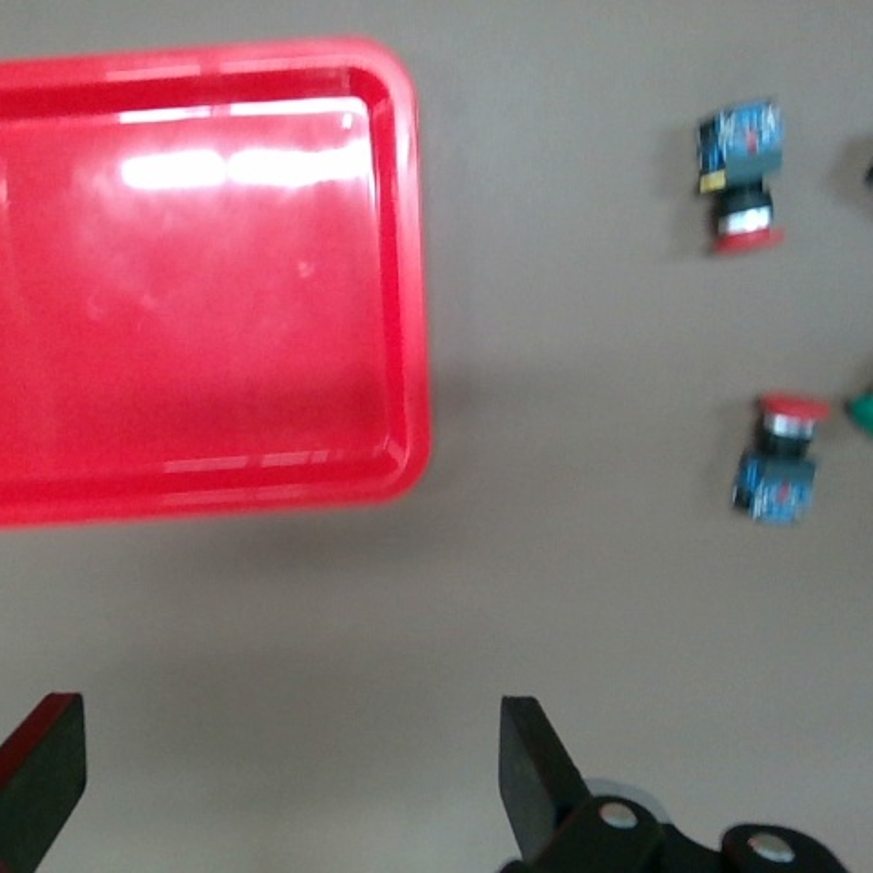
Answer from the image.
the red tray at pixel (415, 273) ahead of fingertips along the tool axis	25.8 cm
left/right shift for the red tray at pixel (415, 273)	5.5 cm right
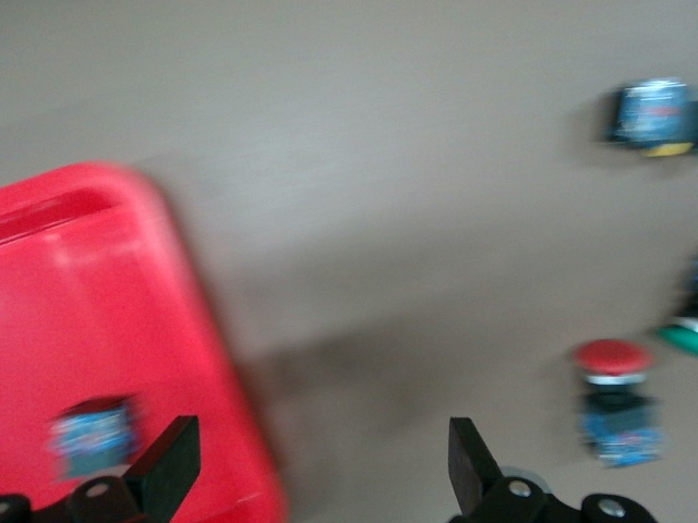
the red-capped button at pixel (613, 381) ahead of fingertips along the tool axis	11.0 cm
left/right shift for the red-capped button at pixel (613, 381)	18.2 cm right
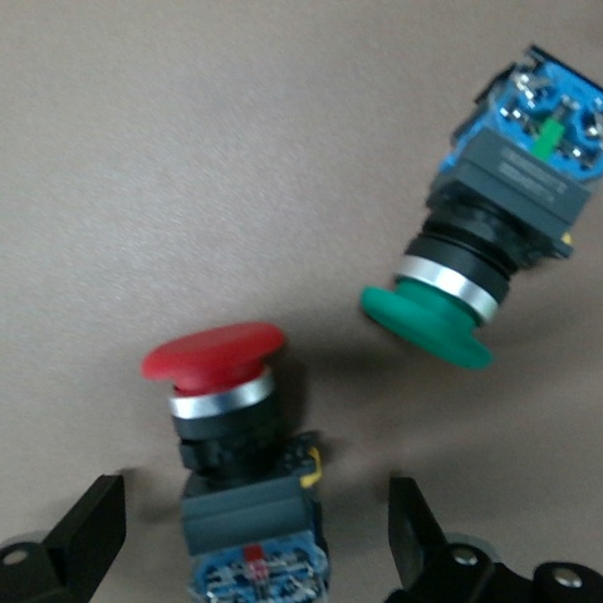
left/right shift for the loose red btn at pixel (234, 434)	0.4 cm left
